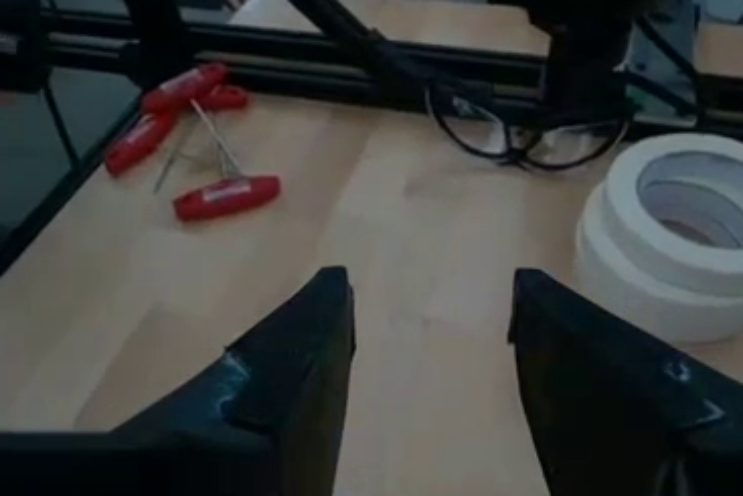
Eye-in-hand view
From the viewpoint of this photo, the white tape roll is 40.5 cm away.
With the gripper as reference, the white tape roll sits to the right.
